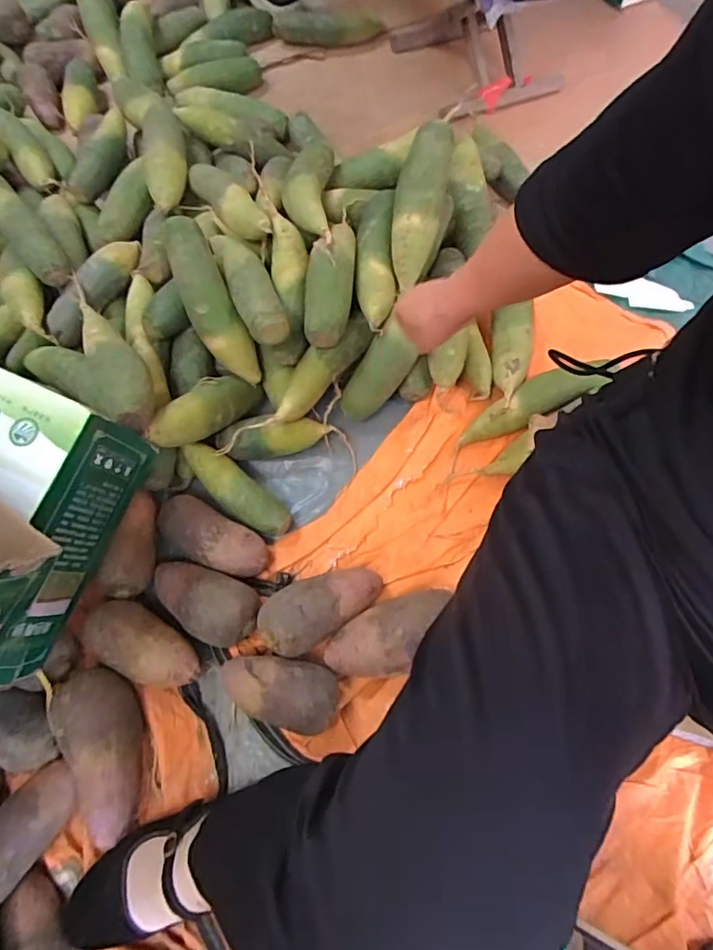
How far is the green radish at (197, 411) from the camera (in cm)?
66.9
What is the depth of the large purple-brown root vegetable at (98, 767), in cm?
55.8
